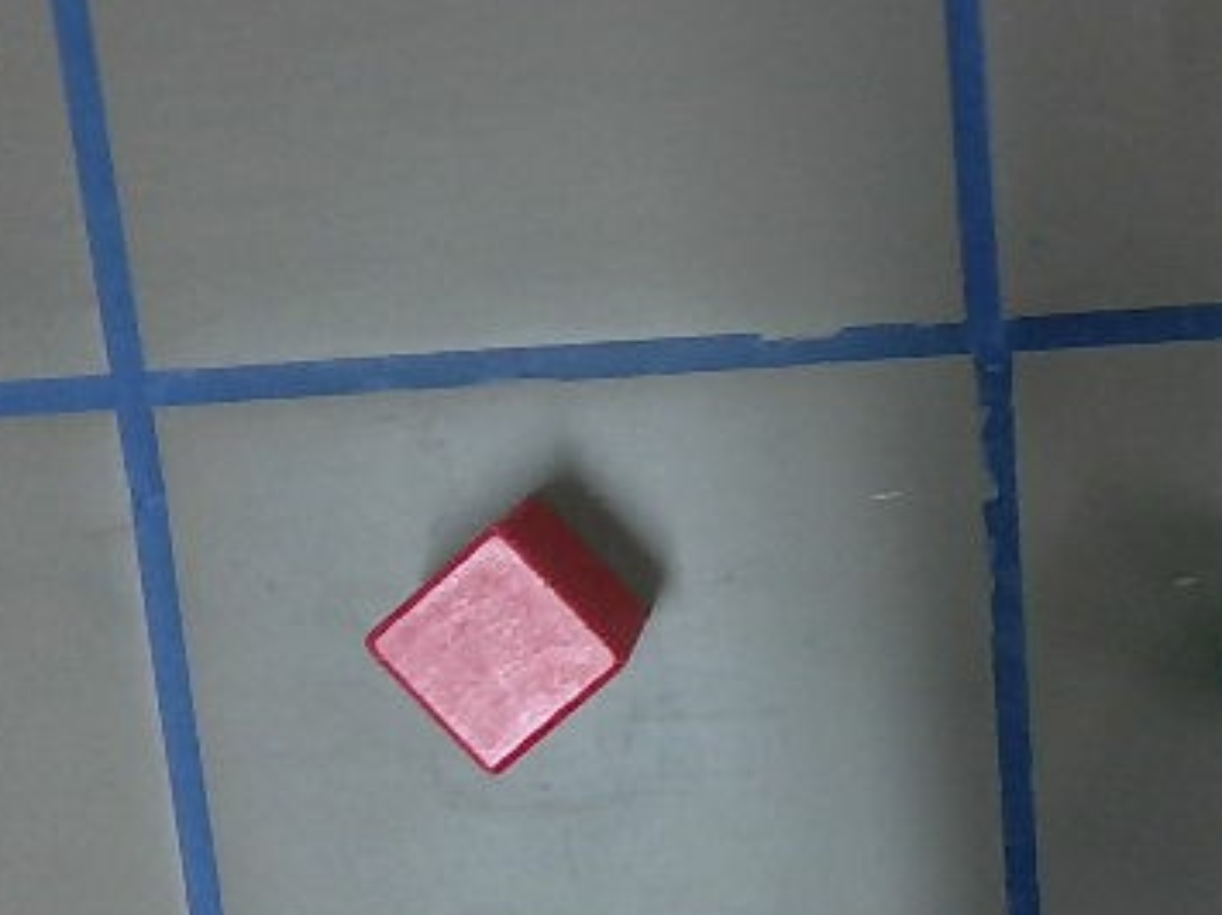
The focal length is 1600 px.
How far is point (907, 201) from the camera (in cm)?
43.7
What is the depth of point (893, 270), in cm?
44.0
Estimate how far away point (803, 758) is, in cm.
46.5
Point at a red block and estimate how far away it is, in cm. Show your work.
Position in the image: (528, 620)
Opposite edges: (428, 711), (600, 557)
Apparent size = sqrt((600 - 428)^2 + (711 - 557)^2) = 231 px
True size: about 6.3 cm
Distance from the camera = focal length * true size / apparent size = 1600 * 6.3 / 231 = 43.6 cm
